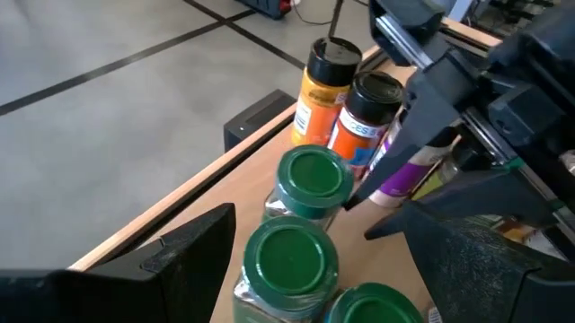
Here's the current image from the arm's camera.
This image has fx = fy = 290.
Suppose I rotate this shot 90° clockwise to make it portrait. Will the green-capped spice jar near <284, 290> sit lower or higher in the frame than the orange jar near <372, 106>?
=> higher
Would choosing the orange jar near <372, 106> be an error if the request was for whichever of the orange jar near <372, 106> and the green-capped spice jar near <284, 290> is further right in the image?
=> no
